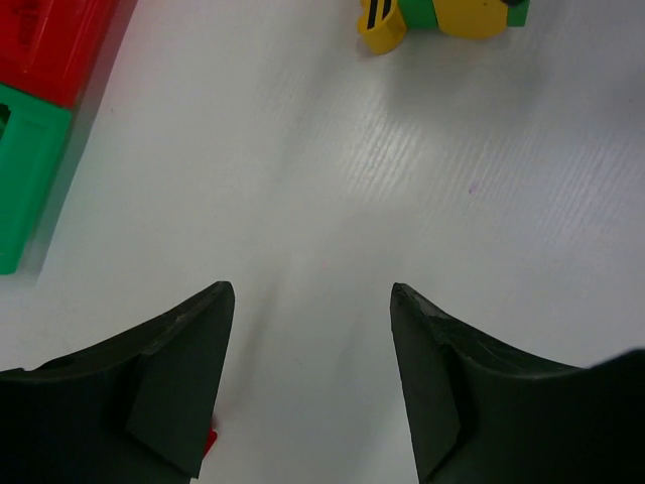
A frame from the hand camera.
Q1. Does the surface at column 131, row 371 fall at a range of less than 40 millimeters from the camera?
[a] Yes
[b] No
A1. b

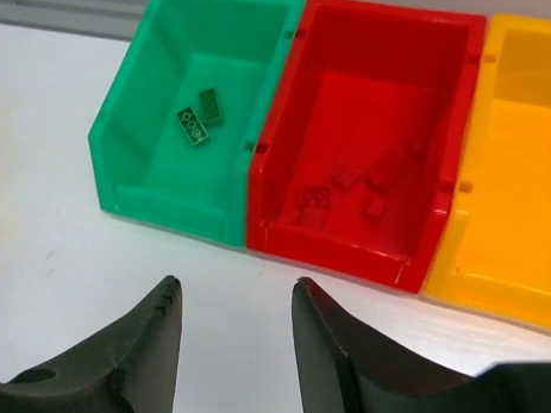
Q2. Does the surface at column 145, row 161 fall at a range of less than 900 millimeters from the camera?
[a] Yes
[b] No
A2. a

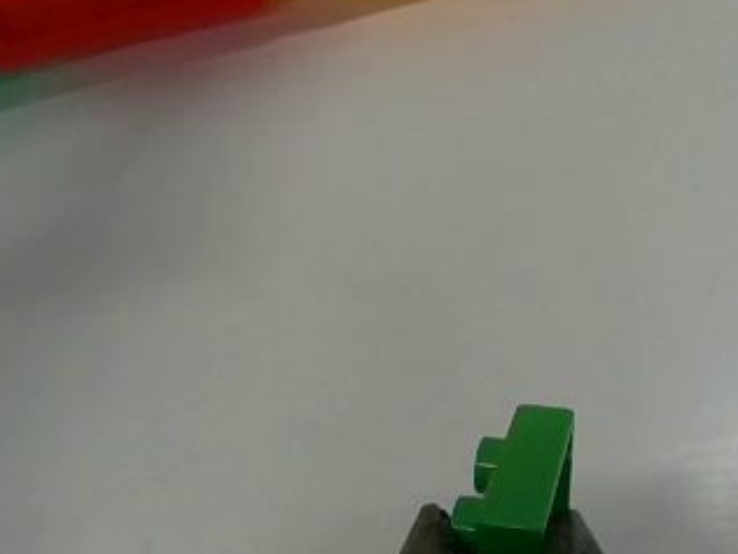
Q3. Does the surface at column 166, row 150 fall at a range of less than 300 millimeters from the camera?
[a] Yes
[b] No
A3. b

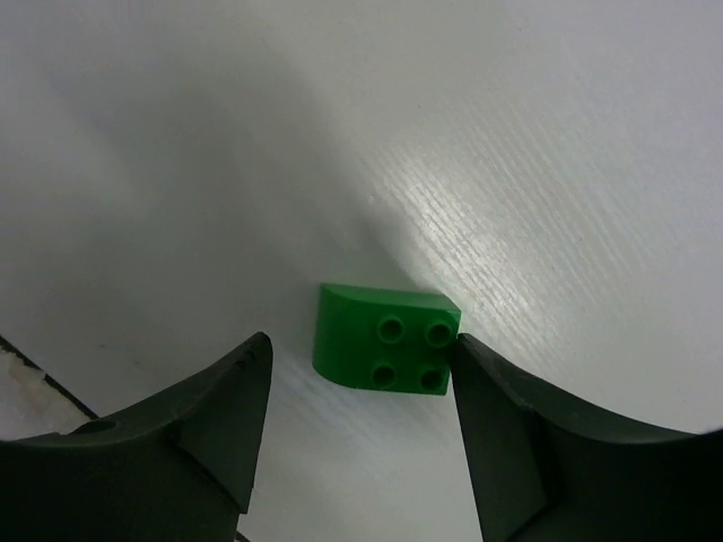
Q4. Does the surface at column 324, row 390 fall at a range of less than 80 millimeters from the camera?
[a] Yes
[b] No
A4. b

